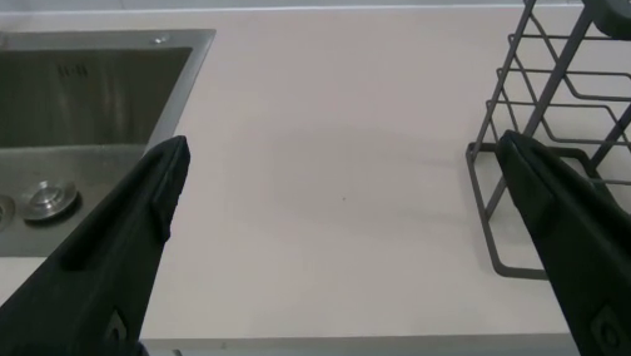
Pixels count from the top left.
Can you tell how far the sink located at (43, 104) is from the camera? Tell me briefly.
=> It's about 64.6 cm away.
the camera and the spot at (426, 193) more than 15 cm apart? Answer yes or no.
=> Yes
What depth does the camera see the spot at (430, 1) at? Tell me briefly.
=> It's about 68.9 cm away.
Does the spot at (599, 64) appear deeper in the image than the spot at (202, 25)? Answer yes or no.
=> No
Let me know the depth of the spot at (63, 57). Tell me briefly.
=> About 60.3 cm from the camera.
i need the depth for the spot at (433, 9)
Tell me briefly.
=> It's 66.6 cm away.
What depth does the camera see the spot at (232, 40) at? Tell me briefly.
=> Looks like 60.3 cm.
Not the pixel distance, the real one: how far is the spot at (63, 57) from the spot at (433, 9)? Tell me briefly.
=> approx 58.5 cm
